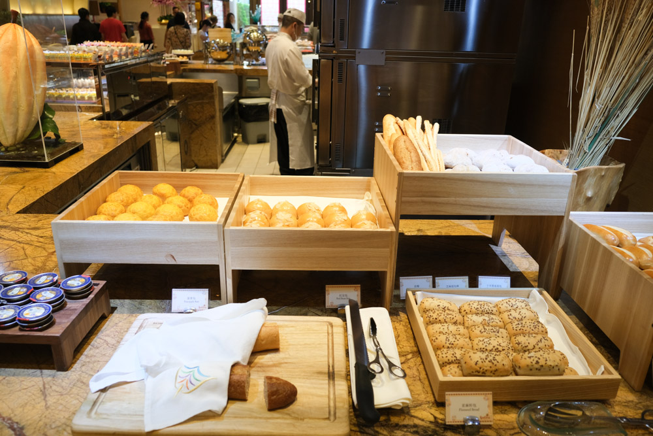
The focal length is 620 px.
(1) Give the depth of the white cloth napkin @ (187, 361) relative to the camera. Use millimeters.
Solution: 1271 mm
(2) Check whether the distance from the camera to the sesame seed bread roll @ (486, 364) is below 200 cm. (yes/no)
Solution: Yes
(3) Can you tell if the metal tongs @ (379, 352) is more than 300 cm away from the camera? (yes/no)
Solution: No
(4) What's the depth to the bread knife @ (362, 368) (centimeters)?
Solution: 130.4 cm
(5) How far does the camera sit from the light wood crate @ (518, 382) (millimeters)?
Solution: 1295 mm
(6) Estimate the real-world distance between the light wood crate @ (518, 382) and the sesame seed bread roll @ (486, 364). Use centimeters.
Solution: 7.4 cm
